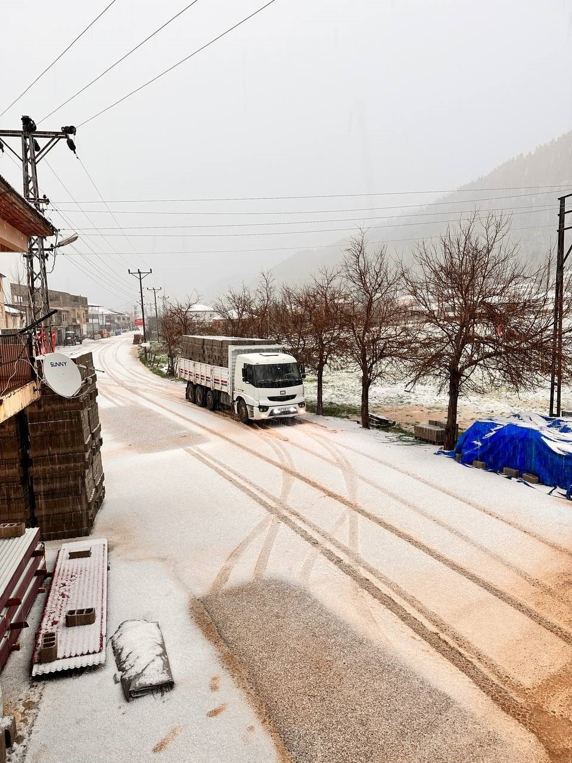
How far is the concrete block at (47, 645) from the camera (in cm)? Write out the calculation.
Edge pixels: (48, 632), (47, 663)
Real size ≈ 38.5 cm
Size in the image = sqrt((48 - 47)^2 + (663 - 632)^2) = 31 px
Focal length ≈ 460 px
Distance from the camera = focal length * real size / size in the image = 460 * 38.5 / 31 = 571.3 cm
